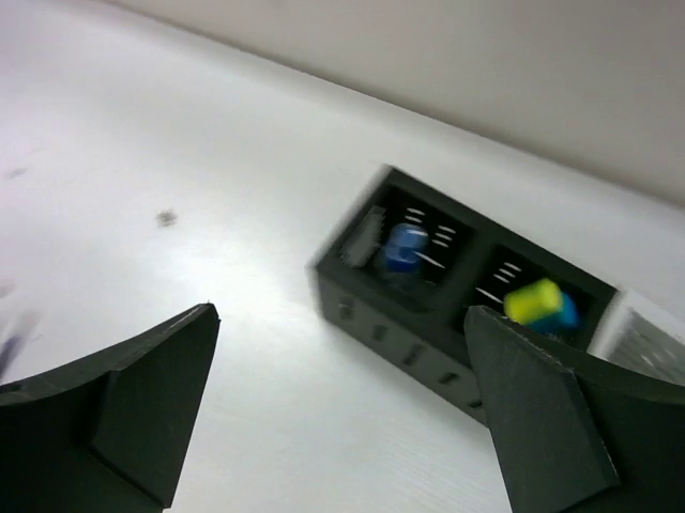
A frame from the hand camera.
Which is the more distant of the surface at <32, 79> and the white perforated box @ <641, 332>? surface at <32, 79>
Estimate how far from the lens the black two-compartment box @ <428, 332> is. (in cm) Digits only. 27.8
Figure out whether the surface at <92, 39> or the blue-capped bottle @ <406, 244> is nearer the camera. blue-capped bottle @ <406, 244>
Quick sanity check: the surface at <562, 186> more than 20 cm out from the camera? Answer yes or no. Yes.
I want the one farther from the camera, the surface at <338, 492> or the surface at <413, 302>. surface at <338, 492>
Range to the surface at <377, 400>? (in cm) Digits only. 38.2
Find the depth of the surface at <78, 456>. (in cm) Digits only. 7.4
